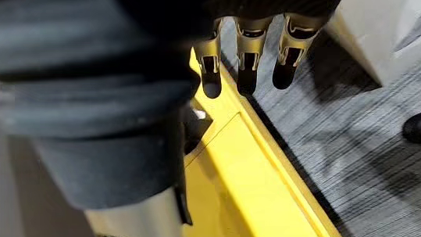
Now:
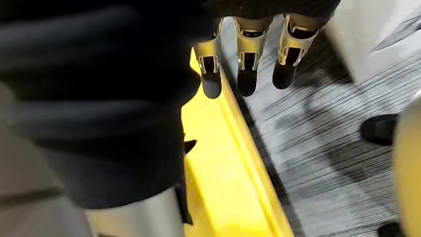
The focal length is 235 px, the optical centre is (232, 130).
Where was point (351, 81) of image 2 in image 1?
[378, 86]
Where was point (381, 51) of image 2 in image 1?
[404, 49]
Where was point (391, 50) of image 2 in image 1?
[414, 47]
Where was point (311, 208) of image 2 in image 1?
[367, 225]
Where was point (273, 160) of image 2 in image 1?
[315, 180]
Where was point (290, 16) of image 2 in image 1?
on the gripper
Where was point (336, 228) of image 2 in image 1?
out of view
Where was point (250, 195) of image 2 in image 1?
[301, 217]
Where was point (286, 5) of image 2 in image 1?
on the gripper
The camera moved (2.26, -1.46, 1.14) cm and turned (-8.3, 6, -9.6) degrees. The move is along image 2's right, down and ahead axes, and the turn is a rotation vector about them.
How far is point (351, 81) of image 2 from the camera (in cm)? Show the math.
Match in image 1: (378, 86)
Lens distortion: small
Without the rotation = (378, 86) rotated by (8.3, -6, 9.6) degrees = (357, 76)
Parallax in x = 357 − 351 = 6 px, too small to triangulate
Estimated depth ≈ 52.0 cm
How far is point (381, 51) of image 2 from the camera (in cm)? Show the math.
Match in image 1: (404, 49)
Lens distortion: small
Without the rotation = (404, 49) rotated by (8.3, -6, 9.6) degrees = (390, 44)
Parallax in x = 390 − 381 = 9 px, too small to triangulate
Estimated depth ≈ 40.1 cm
